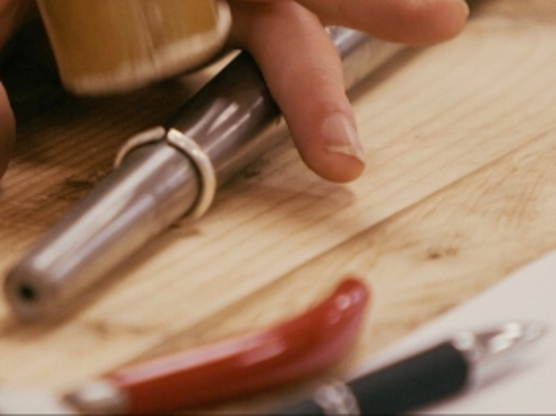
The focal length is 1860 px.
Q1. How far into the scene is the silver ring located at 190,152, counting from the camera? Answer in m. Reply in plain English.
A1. Close to 0.471 metres.

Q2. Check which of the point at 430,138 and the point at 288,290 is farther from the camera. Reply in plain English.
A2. The point at 430,138 is further away.

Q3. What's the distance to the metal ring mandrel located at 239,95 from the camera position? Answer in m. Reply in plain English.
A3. I'd estimate 0.504 metres.

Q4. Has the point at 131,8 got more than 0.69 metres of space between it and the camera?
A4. No

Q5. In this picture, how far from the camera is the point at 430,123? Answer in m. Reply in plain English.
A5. Roughly 0.522 metres.

